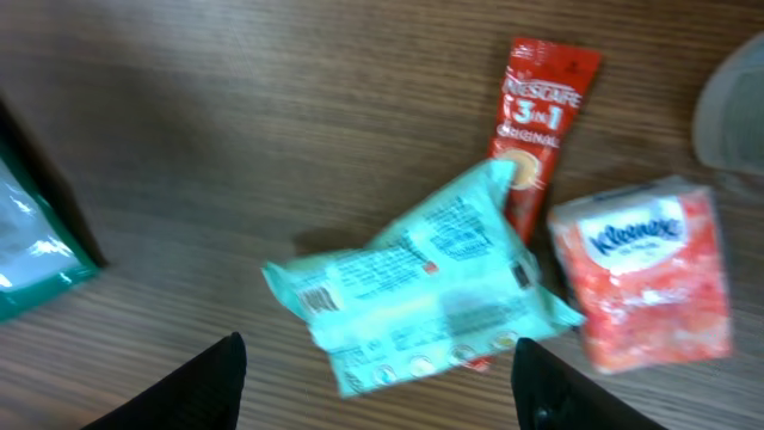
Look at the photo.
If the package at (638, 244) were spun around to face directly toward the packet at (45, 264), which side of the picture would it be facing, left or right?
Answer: left
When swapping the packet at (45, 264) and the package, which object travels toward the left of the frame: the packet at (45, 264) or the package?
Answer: the package
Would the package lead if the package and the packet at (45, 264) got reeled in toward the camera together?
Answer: yes
